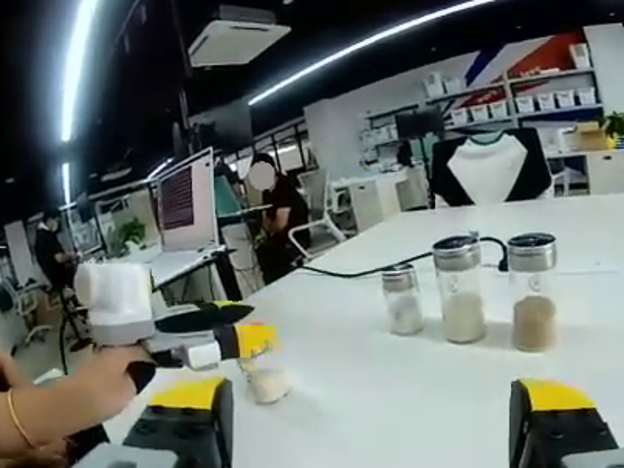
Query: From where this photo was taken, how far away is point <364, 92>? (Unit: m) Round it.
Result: Roughly 5.5 meters.
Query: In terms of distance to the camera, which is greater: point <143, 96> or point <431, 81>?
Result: Point <431, 81>.
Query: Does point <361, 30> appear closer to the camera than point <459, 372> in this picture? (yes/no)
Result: No.
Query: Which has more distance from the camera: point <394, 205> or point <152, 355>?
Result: Point <394, 205>.
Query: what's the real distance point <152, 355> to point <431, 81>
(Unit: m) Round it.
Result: Roughly 5.6 meters.
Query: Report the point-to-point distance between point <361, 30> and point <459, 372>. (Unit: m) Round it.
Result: Roughly 4.5 meters.
